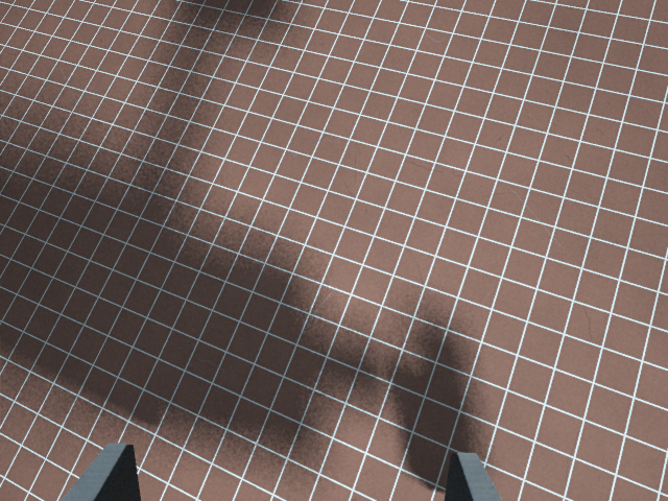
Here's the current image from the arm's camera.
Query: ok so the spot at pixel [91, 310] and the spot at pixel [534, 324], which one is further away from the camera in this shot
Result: The spot at pixel [91, 310] is further.
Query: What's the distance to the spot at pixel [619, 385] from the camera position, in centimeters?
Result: Its depth is about 12.4 cm.
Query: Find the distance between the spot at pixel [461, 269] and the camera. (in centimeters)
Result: Roughly 14.0 cm from the viewpoint.
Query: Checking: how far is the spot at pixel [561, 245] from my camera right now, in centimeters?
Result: The spot at pixel [561, 245] sits about 13.7 cm away.
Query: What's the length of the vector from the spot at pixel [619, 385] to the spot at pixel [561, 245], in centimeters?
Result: 4.1 cm
